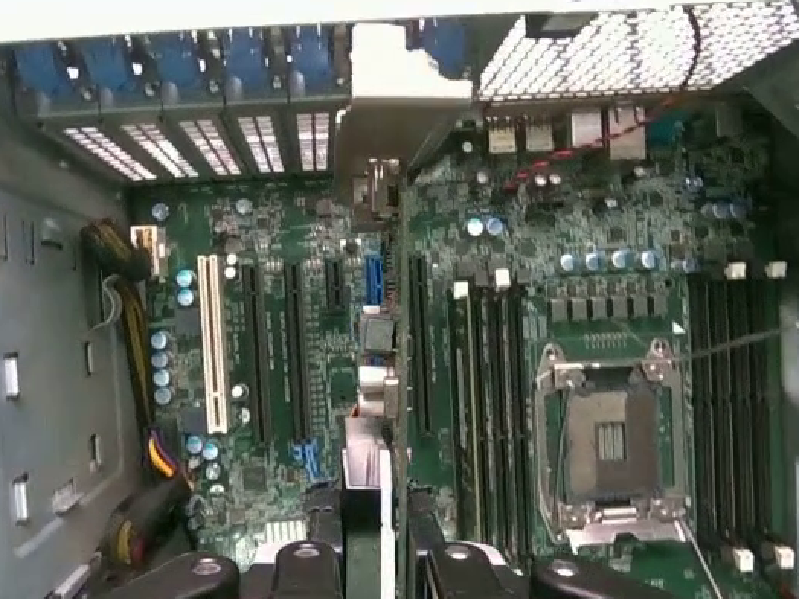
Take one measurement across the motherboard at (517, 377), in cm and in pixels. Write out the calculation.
Real size ≈ 31.9 cm
Edge pixels: (152, 380), (777, 376)
Size in pixels = √((777 - 152)² + (380 - 376)²) = 625 px
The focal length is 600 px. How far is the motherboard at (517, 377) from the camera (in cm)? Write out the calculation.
Distance from the camera = focal length × real size / size in pixels = 600 × 31.9 / 625 = 30.6 cm
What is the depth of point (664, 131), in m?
0.298
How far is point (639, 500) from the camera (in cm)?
30.6
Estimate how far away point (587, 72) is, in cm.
23.6
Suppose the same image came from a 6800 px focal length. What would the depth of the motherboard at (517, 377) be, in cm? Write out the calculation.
Distance from the camera = focal length × real size / size in pixels = 6800 × 31.9 / 625 = 347.1 cm
